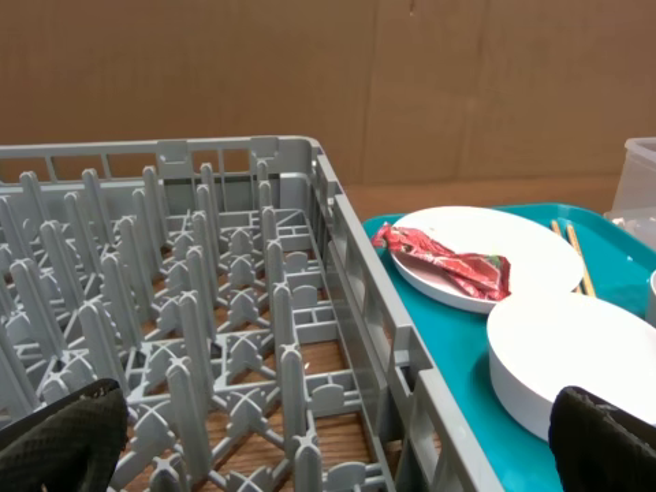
(1) Am I, at my fingertips, closer than 8 inches to the large plate at <485, 231>?
Solution: no
(2) Estimate the distance from the fingertips to the white bowl at <567, 340>. Measure in inches. Roughly is fine.
Solution: The fingertips are 11 inches from the white bowl at <567, 340>.
